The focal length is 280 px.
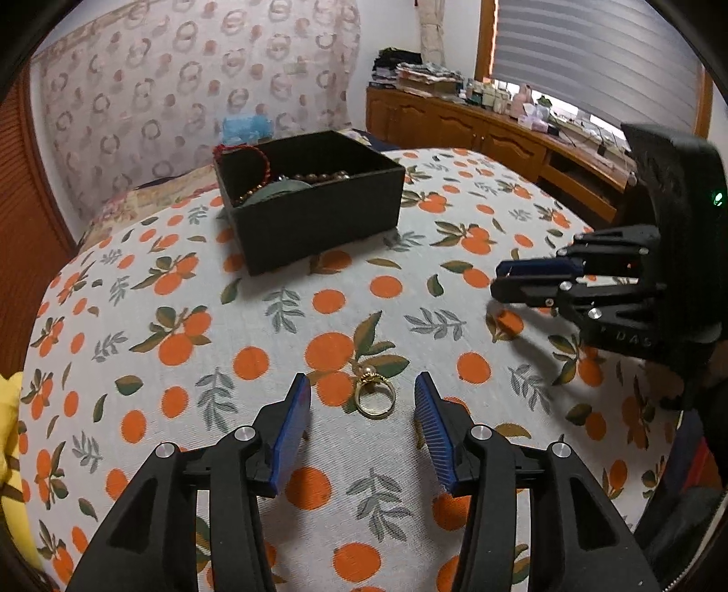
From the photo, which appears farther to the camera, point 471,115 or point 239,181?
point 471,115

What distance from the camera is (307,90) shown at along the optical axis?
1.521m

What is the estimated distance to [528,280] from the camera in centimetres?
14.6

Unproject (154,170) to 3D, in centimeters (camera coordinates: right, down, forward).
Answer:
(-144.0, -95.8, 134.3)

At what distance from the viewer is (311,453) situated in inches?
4.67

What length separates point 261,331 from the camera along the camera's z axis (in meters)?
0.160

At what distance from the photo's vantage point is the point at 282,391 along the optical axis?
0.138 metres

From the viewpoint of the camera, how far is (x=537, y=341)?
16.5 cm

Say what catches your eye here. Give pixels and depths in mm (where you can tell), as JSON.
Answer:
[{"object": "orange-print tablecloth", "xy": [182, 364], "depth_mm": 142}, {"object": "gold ring", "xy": [374, 398]}, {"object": "low wooden cabinet", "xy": [500, 136], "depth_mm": 1087}, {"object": "black box", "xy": [314, 214], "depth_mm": 177}]

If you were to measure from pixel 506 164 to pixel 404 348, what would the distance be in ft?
4.638

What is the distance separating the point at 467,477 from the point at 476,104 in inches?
76.94

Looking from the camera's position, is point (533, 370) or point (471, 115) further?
point (471, 115)

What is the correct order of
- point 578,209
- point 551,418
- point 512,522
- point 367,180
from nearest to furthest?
point 512,522, point 551,418, point 367,180, point 578,209

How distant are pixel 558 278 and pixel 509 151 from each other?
1.363 m

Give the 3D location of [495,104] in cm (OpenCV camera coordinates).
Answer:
(79.9, -124.5, 122.2)

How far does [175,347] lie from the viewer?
0.486 feet

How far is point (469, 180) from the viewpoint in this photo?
317 millimetres
